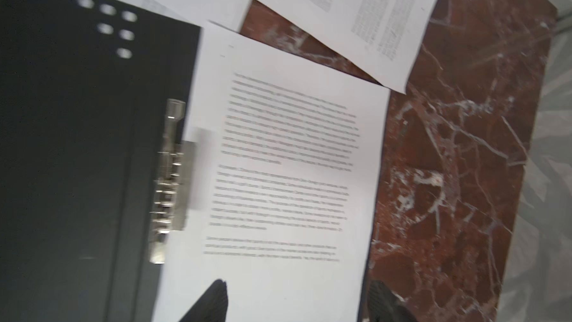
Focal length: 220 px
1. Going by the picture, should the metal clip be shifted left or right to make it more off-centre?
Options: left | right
left
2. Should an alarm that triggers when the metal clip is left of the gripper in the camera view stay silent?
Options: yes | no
no
